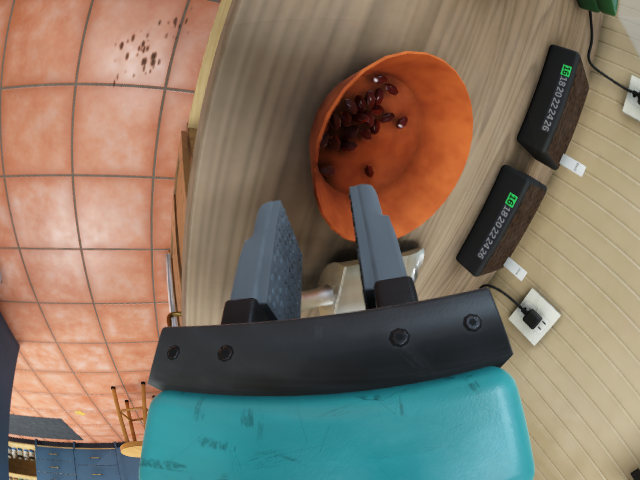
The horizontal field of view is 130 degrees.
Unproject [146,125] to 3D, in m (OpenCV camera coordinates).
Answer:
(-0.587, -0.387, 0.775)

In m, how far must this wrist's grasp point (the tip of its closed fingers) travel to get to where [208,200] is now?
0.08

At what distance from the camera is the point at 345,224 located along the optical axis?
18.4 cm

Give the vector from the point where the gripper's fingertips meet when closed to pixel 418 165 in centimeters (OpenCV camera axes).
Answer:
(7.8, -5.3, 8.2)

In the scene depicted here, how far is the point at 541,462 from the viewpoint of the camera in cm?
34.1

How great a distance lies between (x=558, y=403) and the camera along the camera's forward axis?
35.5 cm

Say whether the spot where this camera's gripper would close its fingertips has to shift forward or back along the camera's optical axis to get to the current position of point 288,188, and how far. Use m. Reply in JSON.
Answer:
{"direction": "forward", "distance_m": 0.054}

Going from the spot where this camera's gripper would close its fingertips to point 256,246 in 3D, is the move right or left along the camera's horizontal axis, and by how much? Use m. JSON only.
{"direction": "left", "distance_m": 0.025}

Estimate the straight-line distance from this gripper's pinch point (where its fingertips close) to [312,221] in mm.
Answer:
80

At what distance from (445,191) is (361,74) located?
12.4cm

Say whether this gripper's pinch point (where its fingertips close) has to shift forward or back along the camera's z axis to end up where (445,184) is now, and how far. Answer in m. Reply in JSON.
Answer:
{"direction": "forward", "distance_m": 0.072}

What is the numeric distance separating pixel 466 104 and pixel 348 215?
0.12 m

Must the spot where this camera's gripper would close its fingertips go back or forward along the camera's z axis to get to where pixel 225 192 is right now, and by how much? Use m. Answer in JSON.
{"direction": "forward", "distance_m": 0.034}

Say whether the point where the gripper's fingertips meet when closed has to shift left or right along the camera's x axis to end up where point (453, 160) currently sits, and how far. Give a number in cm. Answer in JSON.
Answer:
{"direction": "right", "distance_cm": 10.1}

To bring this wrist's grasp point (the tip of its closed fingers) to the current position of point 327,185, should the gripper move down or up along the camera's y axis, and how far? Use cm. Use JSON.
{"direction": "up", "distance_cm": 3.0}

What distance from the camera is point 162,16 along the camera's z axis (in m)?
0.58

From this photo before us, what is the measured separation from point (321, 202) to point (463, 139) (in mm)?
122

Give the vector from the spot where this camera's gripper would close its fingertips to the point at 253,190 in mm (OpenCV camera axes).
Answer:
(-44, -24, 42)

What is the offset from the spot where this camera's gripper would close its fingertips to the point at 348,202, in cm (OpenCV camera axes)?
(1.9, -2.0, 7.2)

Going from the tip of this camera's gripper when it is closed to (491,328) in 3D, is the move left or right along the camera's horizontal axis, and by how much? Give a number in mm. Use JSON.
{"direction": "right", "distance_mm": 38}
